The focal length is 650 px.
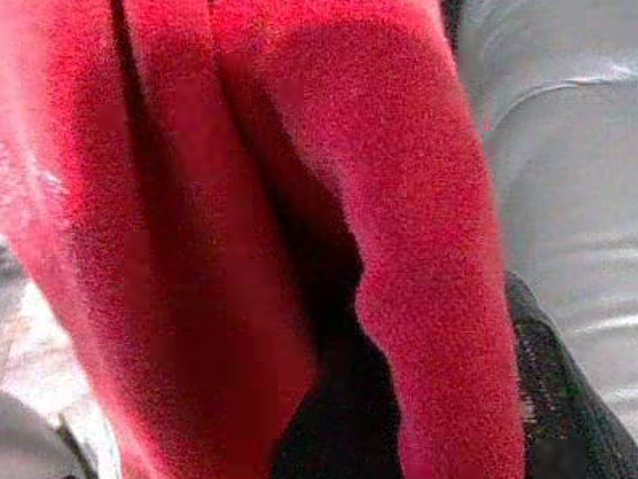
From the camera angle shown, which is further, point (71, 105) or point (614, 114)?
point (614, 114)

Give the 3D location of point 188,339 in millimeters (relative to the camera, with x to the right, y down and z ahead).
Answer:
(-15, 12, 77)

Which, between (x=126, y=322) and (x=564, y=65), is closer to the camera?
(x=126, y=322)

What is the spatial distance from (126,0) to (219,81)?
0.039ft

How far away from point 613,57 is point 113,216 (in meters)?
0.547

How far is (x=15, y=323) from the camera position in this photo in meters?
0.937

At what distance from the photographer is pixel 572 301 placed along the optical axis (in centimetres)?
41.2

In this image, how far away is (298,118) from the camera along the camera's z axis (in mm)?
64

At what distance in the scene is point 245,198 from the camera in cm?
7.3

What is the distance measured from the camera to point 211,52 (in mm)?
69

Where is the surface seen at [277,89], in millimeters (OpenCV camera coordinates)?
(-4, -15, 65)

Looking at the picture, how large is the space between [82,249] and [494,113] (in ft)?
1.746

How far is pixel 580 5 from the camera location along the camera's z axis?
566 millimetres

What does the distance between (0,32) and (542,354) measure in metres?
0.065

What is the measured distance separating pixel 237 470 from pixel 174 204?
0.038 metres

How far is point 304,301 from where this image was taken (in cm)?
8.2

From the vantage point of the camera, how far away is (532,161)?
0.493 meters

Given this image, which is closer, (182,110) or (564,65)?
(182,110)

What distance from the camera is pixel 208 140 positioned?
7.0 centimetres

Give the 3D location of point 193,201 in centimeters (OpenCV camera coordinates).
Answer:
(-1.3, -0.4, 7.2)
